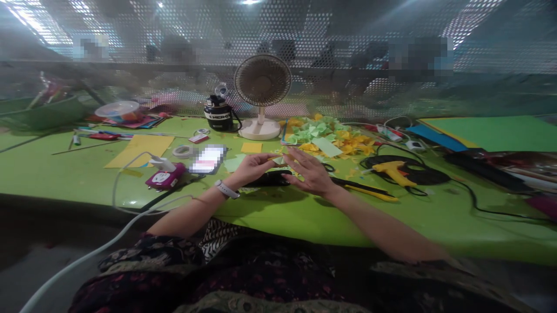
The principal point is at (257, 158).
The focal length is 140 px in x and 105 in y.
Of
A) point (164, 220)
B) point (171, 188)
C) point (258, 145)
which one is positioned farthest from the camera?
point (258, 145)

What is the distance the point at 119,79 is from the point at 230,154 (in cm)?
139.2

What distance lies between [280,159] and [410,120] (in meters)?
0.753

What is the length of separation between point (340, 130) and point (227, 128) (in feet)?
1.513

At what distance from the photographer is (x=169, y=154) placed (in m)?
0.482

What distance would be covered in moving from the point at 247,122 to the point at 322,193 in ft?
1.605

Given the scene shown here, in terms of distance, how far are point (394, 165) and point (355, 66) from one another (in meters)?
2.055

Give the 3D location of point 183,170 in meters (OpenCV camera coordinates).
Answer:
(-0.227, 0.050, 0.414)

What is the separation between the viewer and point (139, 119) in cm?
66.0

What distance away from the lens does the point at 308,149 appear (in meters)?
0.507

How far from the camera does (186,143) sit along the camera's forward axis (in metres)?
0.533

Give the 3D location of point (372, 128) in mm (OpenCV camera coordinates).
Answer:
(529, -177, 621)

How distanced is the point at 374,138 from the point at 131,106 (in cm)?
108.0

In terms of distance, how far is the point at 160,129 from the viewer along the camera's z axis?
0.617 meters

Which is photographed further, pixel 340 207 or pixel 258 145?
pixel 258 145

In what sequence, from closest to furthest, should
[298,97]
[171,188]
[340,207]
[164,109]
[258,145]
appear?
[340,207] < [171,188] < [258,145] < [164,109] < [298,97]

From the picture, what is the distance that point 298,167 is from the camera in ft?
0.948

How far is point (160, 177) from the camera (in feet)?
1.189

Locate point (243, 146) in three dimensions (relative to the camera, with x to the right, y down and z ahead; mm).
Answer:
(-52, -57, 527)

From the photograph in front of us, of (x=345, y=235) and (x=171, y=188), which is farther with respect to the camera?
(x=171, y=188)

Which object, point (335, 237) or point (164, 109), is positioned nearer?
point (335, 237)

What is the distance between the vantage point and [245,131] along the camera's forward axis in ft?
1.847

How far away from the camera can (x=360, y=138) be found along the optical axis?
1.795ft
